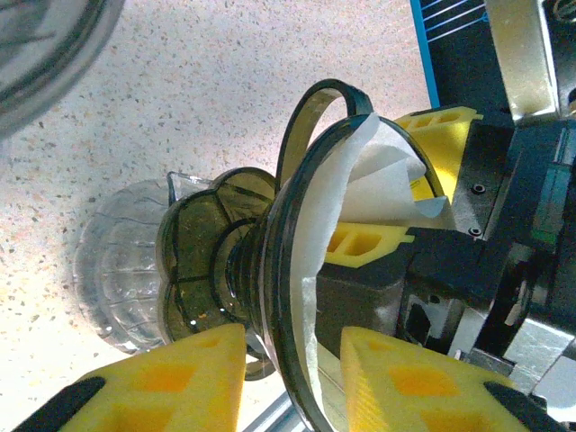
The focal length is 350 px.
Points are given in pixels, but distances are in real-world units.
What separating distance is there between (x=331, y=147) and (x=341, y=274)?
0.036 meters

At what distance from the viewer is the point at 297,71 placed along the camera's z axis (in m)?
0.350

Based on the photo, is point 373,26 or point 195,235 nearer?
point 195,235

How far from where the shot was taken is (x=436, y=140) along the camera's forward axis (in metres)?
0.156

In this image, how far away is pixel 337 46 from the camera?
40.4 cm

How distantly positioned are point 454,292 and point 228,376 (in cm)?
5.6

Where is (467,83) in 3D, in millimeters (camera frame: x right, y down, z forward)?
(305, -224, 589)

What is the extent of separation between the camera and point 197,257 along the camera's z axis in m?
0.146

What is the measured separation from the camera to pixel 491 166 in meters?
0.150

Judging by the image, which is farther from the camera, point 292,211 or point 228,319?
point 228,319

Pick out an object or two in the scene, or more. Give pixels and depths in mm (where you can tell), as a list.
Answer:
- glass pot (112, 271)
- dripper (208, 234): 150 mm

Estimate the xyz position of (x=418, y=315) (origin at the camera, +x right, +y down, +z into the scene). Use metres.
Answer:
(0.039, 0.030, 0.104)

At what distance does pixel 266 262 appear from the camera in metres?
0.087

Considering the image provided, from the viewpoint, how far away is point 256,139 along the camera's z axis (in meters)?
0.305

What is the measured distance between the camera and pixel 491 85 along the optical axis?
567 millimetres

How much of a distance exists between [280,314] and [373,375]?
24 mm

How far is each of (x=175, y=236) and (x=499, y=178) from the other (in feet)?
0.460

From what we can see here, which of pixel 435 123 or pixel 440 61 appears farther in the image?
pixel 440 61
